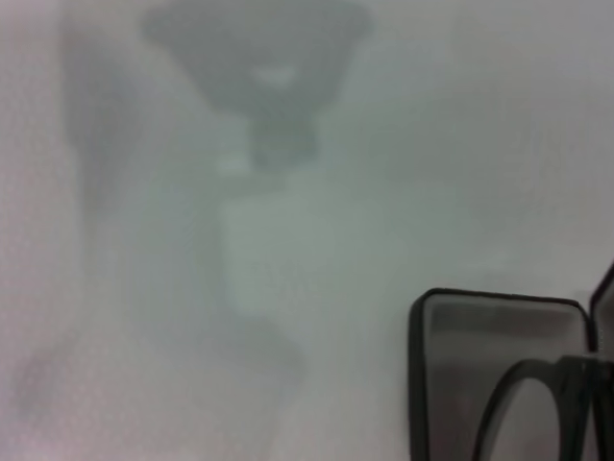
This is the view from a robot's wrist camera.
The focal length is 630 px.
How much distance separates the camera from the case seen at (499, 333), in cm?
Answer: Around 25.0 centimetres
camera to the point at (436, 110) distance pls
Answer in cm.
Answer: Around 27.7 centimetres
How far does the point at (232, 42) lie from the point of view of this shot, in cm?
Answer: Around 27.3 centimetres
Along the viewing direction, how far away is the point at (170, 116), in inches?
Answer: Around 10.2 inches
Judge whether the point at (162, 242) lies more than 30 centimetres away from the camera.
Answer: No
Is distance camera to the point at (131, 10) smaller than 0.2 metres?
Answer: No
